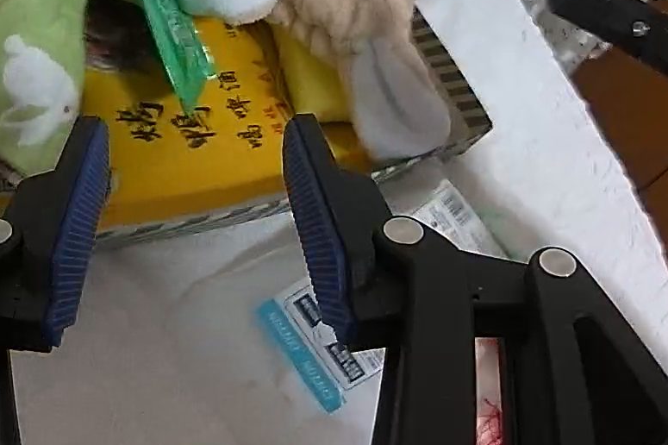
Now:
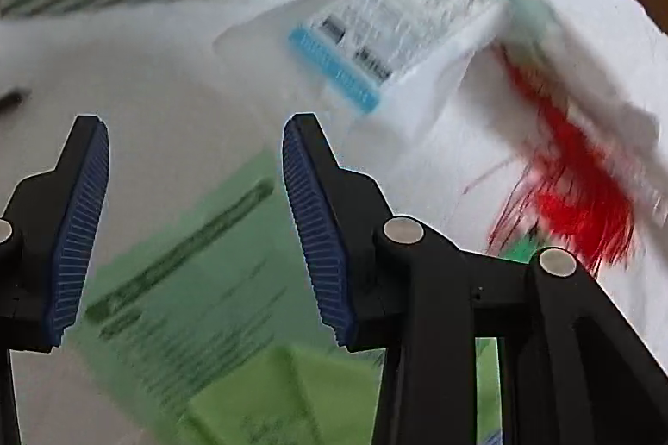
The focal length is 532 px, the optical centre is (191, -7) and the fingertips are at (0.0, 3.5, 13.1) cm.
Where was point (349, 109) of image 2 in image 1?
[309, 404]
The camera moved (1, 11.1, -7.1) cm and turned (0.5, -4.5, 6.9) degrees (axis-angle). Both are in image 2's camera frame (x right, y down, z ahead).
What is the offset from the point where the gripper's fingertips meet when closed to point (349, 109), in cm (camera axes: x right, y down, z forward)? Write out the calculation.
Match in image 1: (309, 404)
Lens distortion: too large to triangulate
Depth ≈ 23.4 cm
Right of the camera ≈ 7.3 cm
Down from the camera ≈ 5.4 cm
Offset = (right, down, depth) − fingertips = (7.3, 5.4, 23.4) − (0.0, 3.5, 13.1) = (7.3, 1.9, 10.3) cm
If I closed now, would that point be between the fingertips? no
